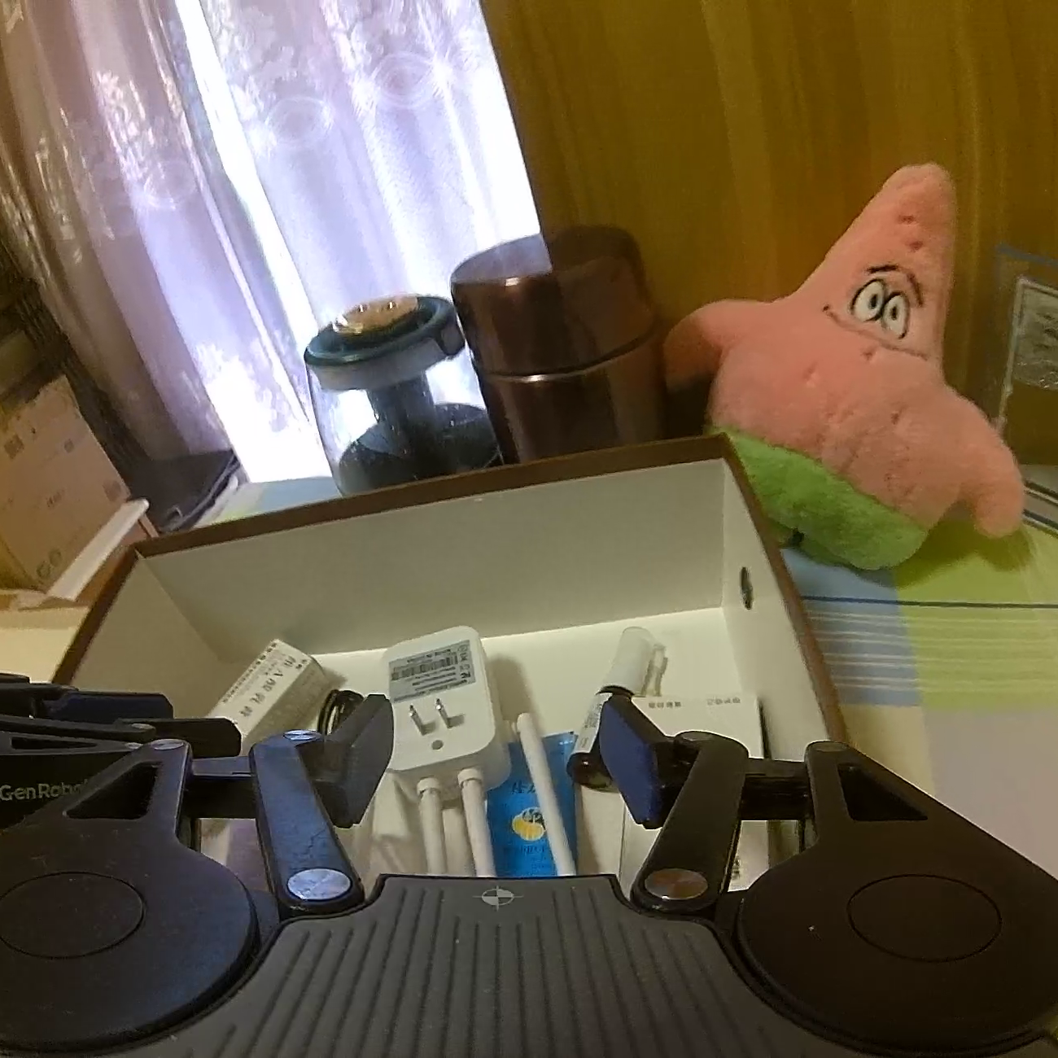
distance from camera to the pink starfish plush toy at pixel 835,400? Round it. approximately 27cm
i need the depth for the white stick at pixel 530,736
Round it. approximately 28cm
